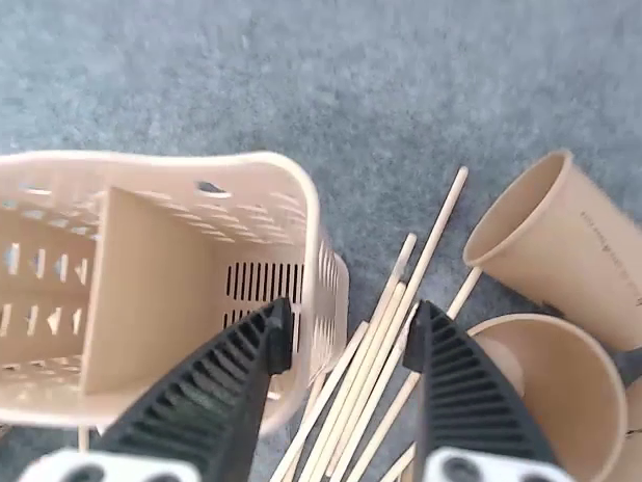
<question>Let me know the depth of point (x=110, y=460). Give it in inches. Just the number.</question>
<answer>2.9</answer>
<question>Along the viewing direction, how far away is point (x=462, y=175) (inches)? Just the number.</question>
<answer>11.0</answer>
<question>Depth-wise, point (x=373, y=77) or point (x=229, y=425): which comes first?</question>
<answer>point (x=229, y=425)</answer>
<question>Quick one: depth of point (x=221, y=371) (inches)? Just the number.</question>
<answer>4.0</answer>
